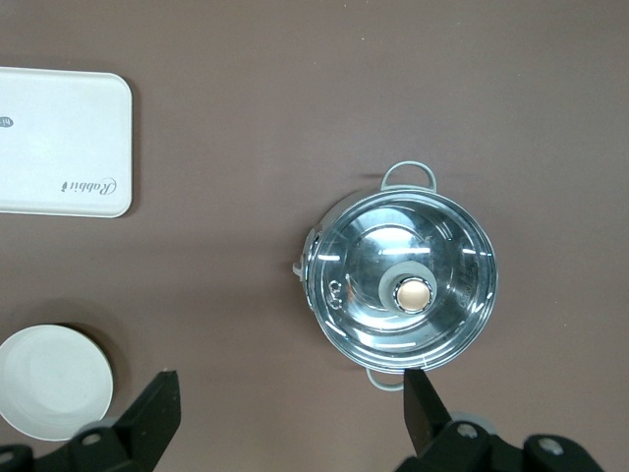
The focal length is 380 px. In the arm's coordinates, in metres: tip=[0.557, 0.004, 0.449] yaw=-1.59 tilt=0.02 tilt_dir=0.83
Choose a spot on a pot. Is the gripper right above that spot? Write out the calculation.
Pot: at (396, 269)
Going straight down, the gripper lands at: (310, 257)
Gap right in the picture ≈ 0.104 m
Gap up in the picture ≈ -0.009 m
Picture right, in the arm's axes = (cos(yaw), sin(yaw)) = (cos(-1.59), sin(-1.59)) = (-0.019, -1.000)
Picture up, in the arm's axes = (-sin(yaw), cos(yaw)) = (1.000, -0.019)
Move = gap right × picture right + gap up × picture up = 0.104 × (-0.019, -1.000) + (-0.009) × (1.000, -0.019) = (-0.011, -0.104) m
Target = tip + move = (0.557, 0.004) + (-0.011, -0.104) = (0.546, -0.100) m
Distance to move = √((-0.011)² + (-0.104)²) = 0.105 m
Lined up (within 0.02 m)? 0.105 ≥ 0.02, so no
